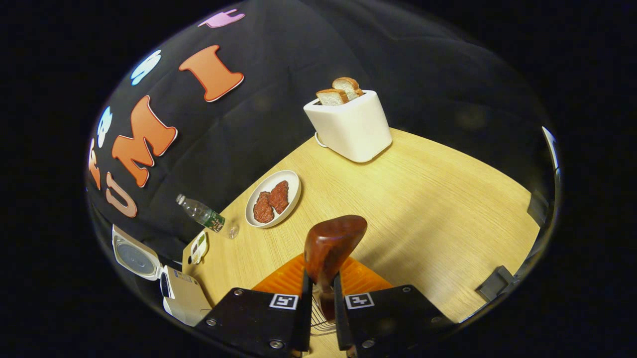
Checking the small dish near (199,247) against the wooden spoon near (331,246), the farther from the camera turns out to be the small dish.
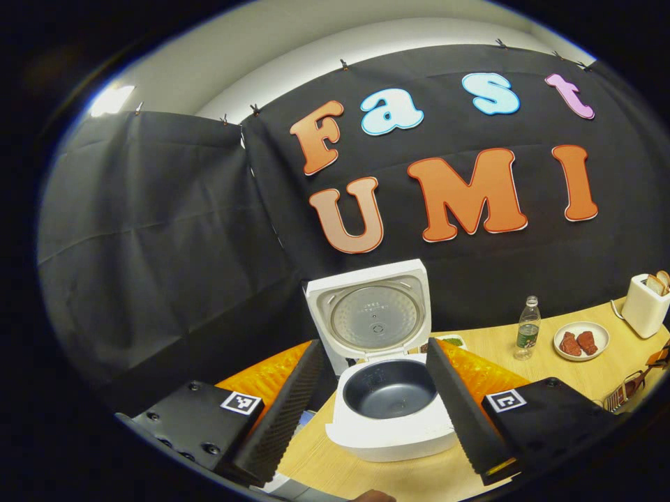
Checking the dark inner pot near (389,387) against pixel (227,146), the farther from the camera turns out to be pixel (227,146).
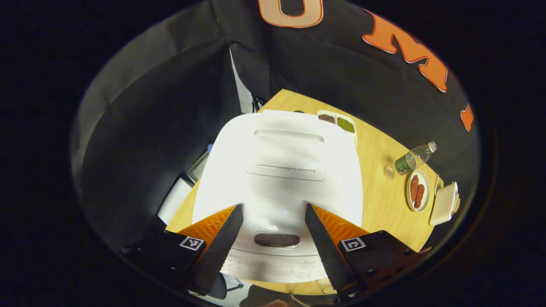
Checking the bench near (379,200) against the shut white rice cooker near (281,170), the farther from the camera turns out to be the bench.
